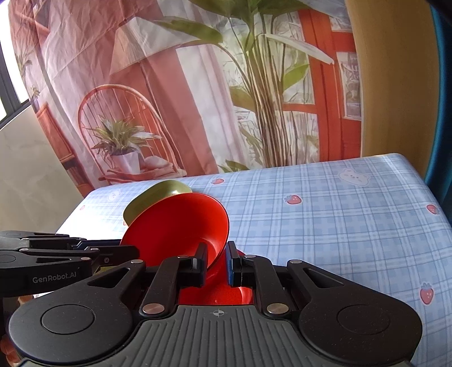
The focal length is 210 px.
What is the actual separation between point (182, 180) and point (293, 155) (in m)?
0.286

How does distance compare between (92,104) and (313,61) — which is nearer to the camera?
(313,61)

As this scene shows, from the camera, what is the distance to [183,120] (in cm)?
53.1

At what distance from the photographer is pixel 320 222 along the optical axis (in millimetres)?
294

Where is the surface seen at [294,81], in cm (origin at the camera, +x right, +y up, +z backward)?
(16.2, 23.9, -37.0)

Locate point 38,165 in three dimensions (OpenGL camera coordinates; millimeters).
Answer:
(-1011, 176, -887)

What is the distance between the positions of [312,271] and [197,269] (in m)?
0.053

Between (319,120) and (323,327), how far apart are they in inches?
17.92

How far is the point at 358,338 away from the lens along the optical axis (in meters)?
0.036

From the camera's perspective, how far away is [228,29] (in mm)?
337

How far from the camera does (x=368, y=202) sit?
28.3 centimetres

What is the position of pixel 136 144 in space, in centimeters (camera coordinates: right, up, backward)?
(-25.3, 16.9, -63.0)

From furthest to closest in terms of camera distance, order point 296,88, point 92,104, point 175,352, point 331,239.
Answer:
point 92,104 > point 296,88 > point 331,239 > point 175,352

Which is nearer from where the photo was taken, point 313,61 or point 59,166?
point 313,61

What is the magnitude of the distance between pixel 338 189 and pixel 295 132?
0.179m

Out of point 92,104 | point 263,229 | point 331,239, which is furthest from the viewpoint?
point 92,104

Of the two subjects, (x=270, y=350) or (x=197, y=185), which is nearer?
(x=270, y=350)

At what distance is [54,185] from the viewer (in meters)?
0.992

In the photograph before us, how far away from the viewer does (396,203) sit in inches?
10.05

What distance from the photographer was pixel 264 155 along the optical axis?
0.524 meters

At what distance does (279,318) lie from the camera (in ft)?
0.173

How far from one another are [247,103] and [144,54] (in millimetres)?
293

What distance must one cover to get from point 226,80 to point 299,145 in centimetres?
22.8
